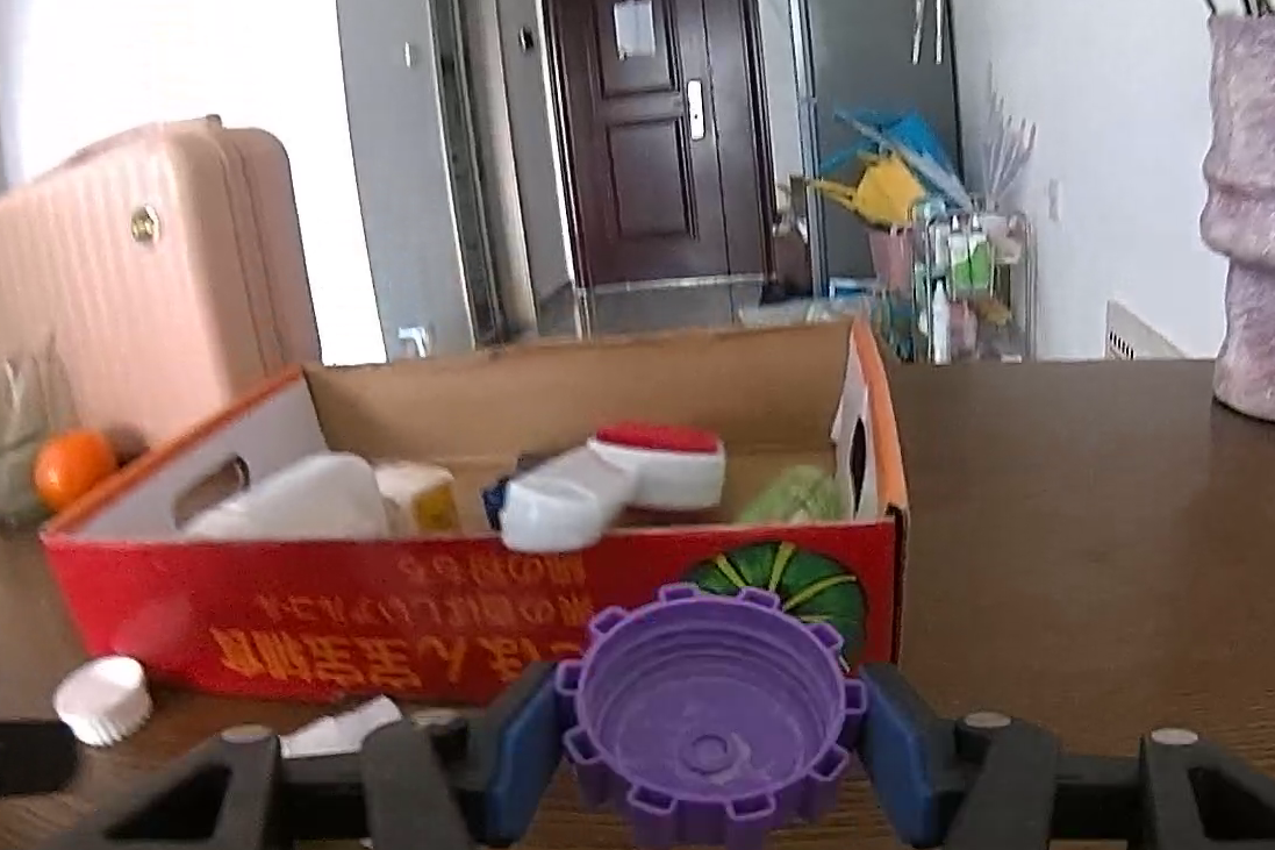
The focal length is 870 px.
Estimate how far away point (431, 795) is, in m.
0.077
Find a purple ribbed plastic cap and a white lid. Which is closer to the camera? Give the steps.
Purple ribbed plastic cap: pixel (717, 715), depth ~ 13.2 cm
White lid: pixel (104, 700), depth ~ 26.3 cm
Compare the depths: 13.2 < 26.3
Closer: purple ribbed plastic cap
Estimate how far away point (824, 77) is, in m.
2.741
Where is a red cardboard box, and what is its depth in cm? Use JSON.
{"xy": [316, 621], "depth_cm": 26.3}
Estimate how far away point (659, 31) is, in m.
4.266
